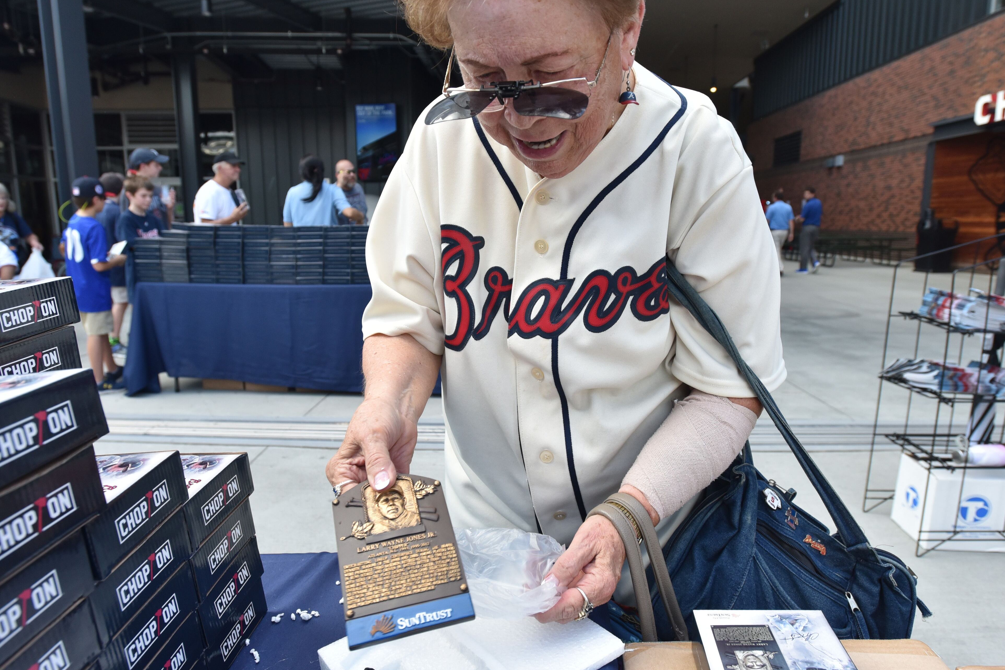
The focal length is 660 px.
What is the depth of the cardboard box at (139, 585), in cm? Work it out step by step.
Opposite edges: (185, 526), (94, 621)
Real size ~ 15.6 cm
Size in pixels = sqrt((185 - 94)**2 + (621 - 526)**2) = 132 px
Depth = focal length * real size / size in pixels = 660 * 15.6 / 132 = 78.0 cm
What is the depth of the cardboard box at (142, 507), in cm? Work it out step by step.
Opposite edges: (101, 455), (101, 580)
Real size ~ 15.0 cm
Size in pixels = 580 - 455 = 125 px
Depth = focal length * real size / size in pixels = 660 * 15.0 / 125 = 79.2 cm
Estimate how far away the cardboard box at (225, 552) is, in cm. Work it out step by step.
Opposite edges: (249, 497), (202, 598)
Real size ~ 16.8 cm
Size in pixels = sqrt((249 - 202)**2 + (598 - 497)**2) = 111 px
Depth = focal length * real size / size in pixels = 660 * 16.8 / 111 = 99.9 cm
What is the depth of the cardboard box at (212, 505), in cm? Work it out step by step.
Opposite edges: (192, 454), (192, 552)
Real size ~ 15.1 cm
Size in pixels = 552 - 454 = 98 px
Depth = focal length * real size / size in pixels = 660 * 15.1 / 98 = 101.7 cm
